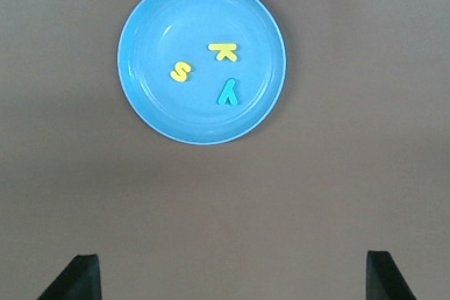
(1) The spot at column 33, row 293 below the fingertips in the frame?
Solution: Yes.
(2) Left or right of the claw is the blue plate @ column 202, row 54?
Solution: Left.
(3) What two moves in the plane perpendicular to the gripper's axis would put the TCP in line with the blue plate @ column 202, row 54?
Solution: Left by 6.5 cm and up by 7.3 cm.
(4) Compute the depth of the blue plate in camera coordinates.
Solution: 54.9 cm.
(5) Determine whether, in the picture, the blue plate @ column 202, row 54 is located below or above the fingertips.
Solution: Above.
